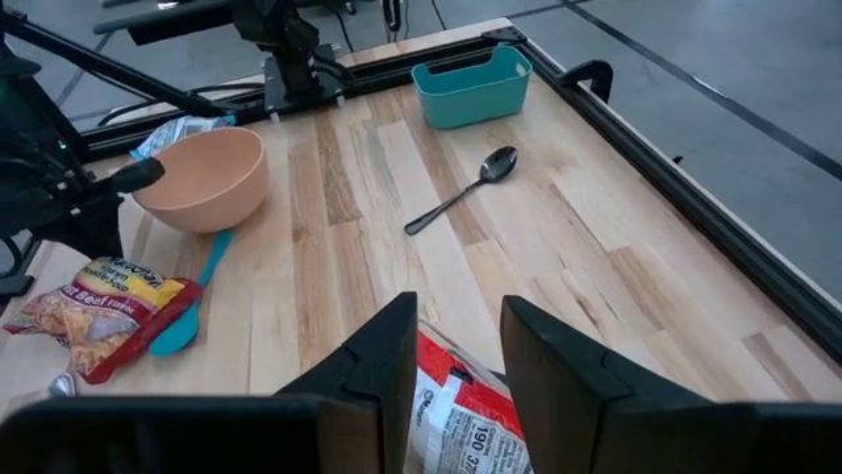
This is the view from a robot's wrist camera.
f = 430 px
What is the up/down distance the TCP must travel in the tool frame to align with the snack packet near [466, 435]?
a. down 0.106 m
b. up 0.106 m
a.
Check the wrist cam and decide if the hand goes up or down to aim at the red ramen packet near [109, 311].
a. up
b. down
b.
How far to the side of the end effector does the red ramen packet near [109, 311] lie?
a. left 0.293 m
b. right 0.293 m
a.
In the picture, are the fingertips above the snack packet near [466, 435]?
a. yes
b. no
a.
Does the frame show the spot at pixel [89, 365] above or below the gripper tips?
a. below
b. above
a.
